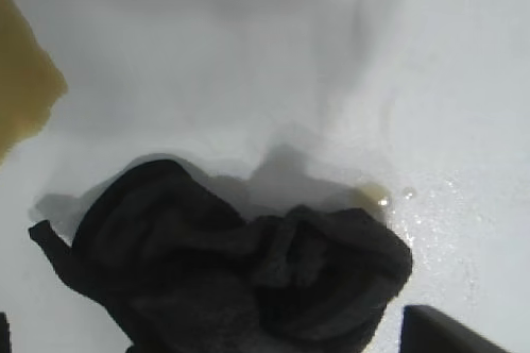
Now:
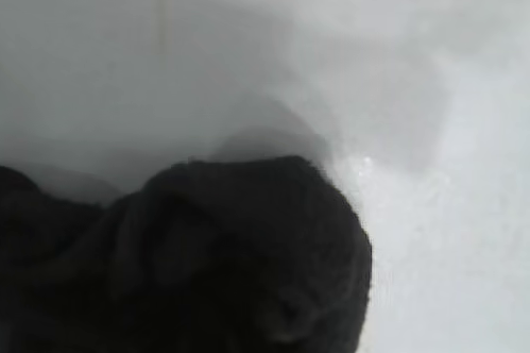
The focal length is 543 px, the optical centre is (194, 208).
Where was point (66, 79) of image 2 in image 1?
[283, 48]
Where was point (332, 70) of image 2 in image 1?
[465, 55]
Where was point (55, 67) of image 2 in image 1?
[278, 40]
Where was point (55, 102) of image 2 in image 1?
[272, 63]
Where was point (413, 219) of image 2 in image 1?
[515, 172]
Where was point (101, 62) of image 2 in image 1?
[308, 38]
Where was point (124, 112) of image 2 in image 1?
[316, 73]
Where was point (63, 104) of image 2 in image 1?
[277, 65]
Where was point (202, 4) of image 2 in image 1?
[381, 5]
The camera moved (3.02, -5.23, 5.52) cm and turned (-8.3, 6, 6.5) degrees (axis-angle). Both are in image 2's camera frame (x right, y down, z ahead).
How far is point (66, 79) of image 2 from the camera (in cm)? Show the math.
In image 1: (283, 48)
Lens distortion: small
Corrected for the turn = (283, 48) rotated by (8.3, -6, -6.5) degrees = (205, -46)
Parallax in x = 205 - 66 = 139 px
Pixels from centre = 205 - 194 = 11 px
Depth = (focal length · move right - pixels from centre · move ahead) / parallax = (543 · 3.02 - 11 · 5.52) / 139 = (1639.86 - 60.72) / 139 = 1579.14 / 139 = 11.4 cm
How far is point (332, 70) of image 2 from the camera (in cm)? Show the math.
In image 1: (465, 55)
Lens distortion: small
Corrected for the turn = (465, 55) rotated by (8.3, -6, -6.5) degrees = (387, -53)
Parallax in y = -53 - 70 = -123 px
Pixels from centre = -53 - 208 = -261 px
Depth = (focal length · move down - pixels from centre · move ahead) / parallax = (543 · (-5.23) - (-261) · 5.52) / (-123) = (-2839.89 - (-1440.72)) / (-123) = -1399.17 / (-123) = 11.4 cm
